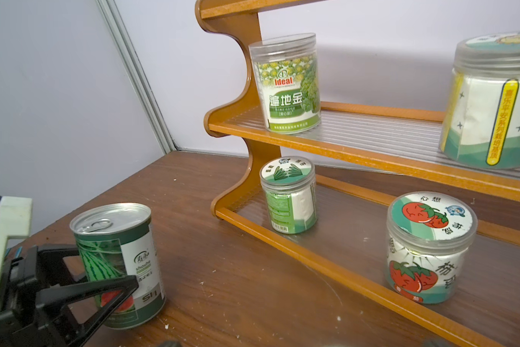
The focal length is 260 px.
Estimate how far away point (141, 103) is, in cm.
73.6
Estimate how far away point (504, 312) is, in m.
0.276
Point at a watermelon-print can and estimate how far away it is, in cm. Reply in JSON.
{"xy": [112, 230], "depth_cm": 27.3}
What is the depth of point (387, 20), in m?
0.419
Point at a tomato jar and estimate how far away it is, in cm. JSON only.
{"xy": [431, 221], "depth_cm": 25.9}
